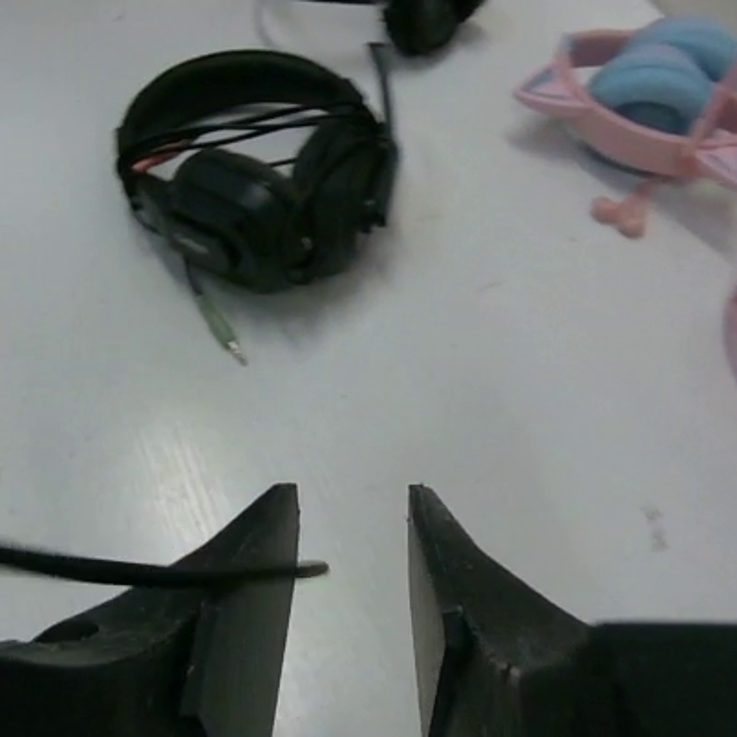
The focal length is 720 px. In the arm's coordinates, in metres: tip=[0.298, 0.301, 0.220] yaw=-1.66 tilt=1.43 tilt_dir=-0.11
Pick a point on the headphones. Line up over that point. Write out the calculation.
Headphones: pixel (266, 229)
Going straight down, the gripper lands at: (298, 692)
Offset right in the image ≈ -0.034 m
Offset up in the image ≈ 0.210 m
Image right, in the arm's axes = (cos(yaw), sin(yaw)) = (cos(-1.66), sin(-1.66)) = (-0.089, -0.996)
Image up, in the arm's axes = (-sin(yaw), cos(yaw)) = (0.996, -0.089)
Move = offset right * image right + offset up * image up = -0.034 * (-0.089, -0.996) + 0.210 * (0.996, -0.089) = (0.212, 0.015) m
Goal = tip + move = (0.298, 0.301) + (0.212, 0.015) = (0.510, 0.316) m
Distance to move = sqrt(0.212^2 + 0.015^2) = 0.213 m
Lined up to begin with (within 0.02 m)? 0.213 >= 0.02, so no
